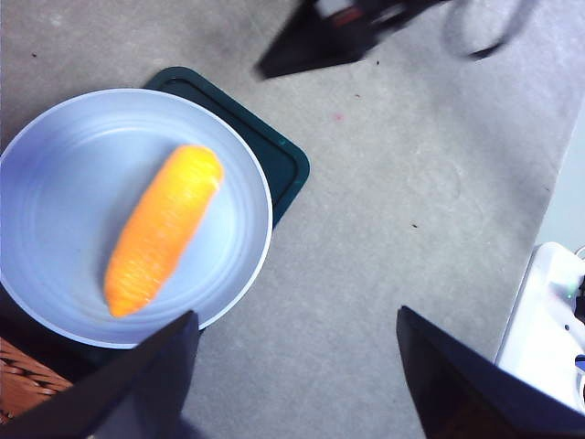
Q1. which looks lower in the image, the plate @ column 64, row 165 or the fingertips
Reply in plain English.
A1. The fingertips are lower in the image.

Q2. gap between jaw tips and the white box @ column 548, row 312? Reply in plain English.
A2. Distance from the fingertips to the white box: 40 centimetres.

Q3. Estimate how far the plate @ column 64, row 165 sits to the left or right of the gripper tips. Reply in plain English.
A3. The side offset from the fingertips to the plate works out to 19 centimetres to the left.

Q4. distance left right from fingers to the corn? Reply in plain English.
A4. Laterally, the corn lies away from the gripper tips by 10 centimetres to the left.

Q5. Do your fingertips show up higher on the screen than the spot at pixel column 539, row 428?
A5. Yes.

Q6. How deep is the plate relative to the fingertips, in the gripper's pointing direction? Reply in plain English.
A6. In the pointing direction, the distance still to close between the jaws and the plate is 22 centimetres.

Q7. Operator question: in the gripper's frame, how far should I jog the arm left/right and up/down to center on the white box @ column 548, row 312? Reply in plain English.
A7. In the gripper frame, pointing the fingers straight at the white box @ column 548, row 312 calls for a shift of 26 centimetres to the right and 17 centimetres down.

